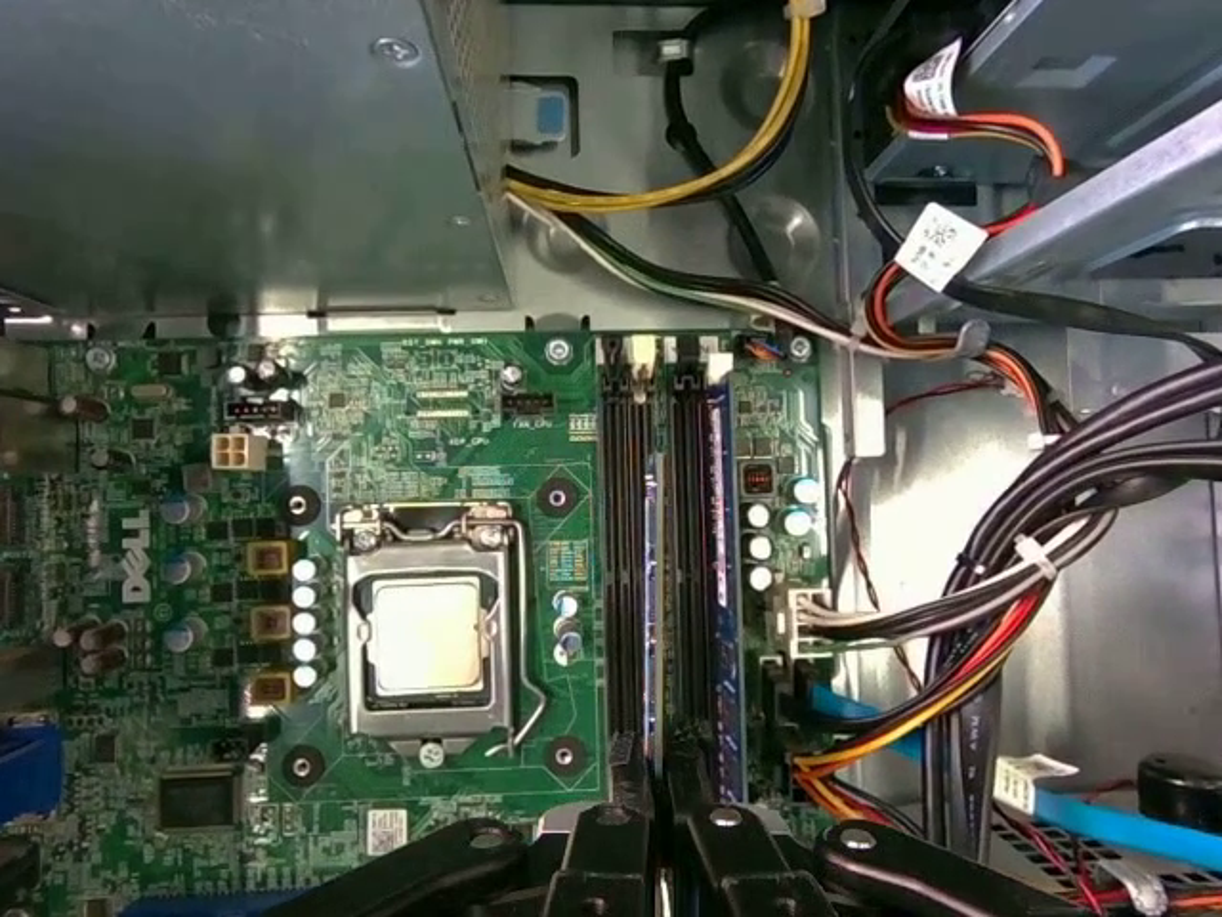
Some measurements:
The z-distance from the camera to the CPU socket is 21.5 cm.
The width of the CPU socket is 4.8 cm.
